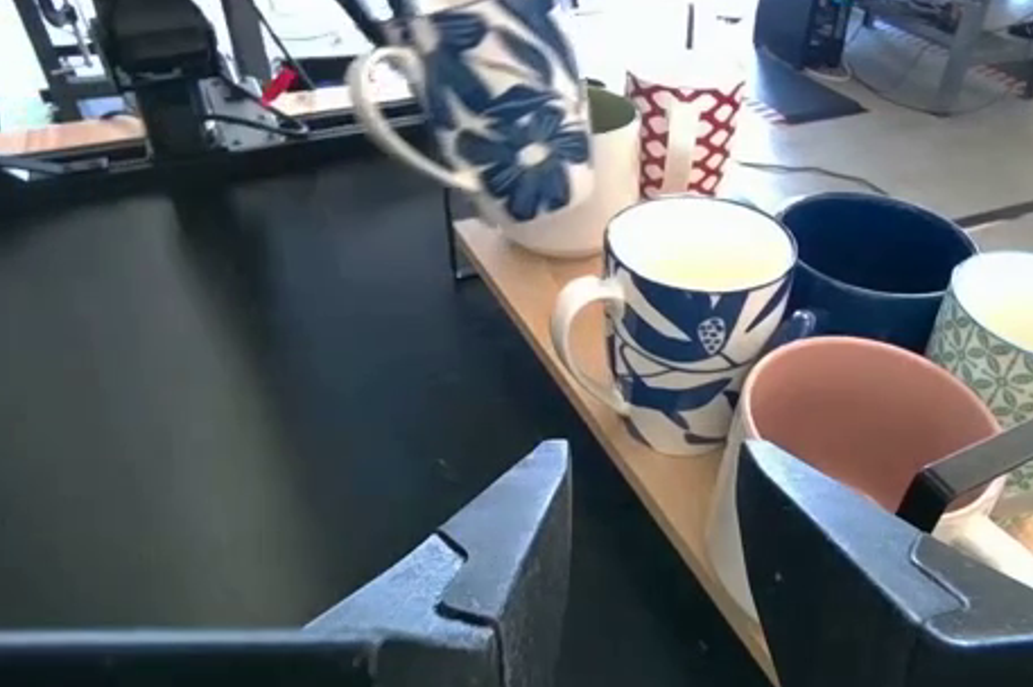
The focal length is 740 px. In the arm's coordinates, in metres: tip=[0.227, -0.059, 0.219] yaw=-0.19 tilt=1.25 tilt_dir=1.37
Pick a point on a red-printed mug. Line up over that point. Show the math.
Red-printed mug: pixel (686, 136)
Going straight down, the gripper lands: below the picture
Error right in the picture: about 0.046 m
Error up in the picture: about 0.373 m
Picture right, in the arm's axes = (cos(yaw), sin(yaw)) = (cos(-0.19), sin(-0.19)) = (0.982, -0.189)
Picture up, in the arm's axes = (-sin(yaw), cos(yaw)) = (0.189, 0.982)
Move = error right * picture right + error up * picture up = 0.046 * (0.982, -0.189) + 0.373 * (0.189, 0.982) = (0.116, 0.358) m
New position = tip + move = (0.227, -0.059) + (0.116, 0.358) = (0.343, 0.299) m
Length of the move = sqrt(0.116^2 + 0.358^2) = 0.376 m
Already lined up (within 0.02 m)? 0.376 >= 0.02, so no
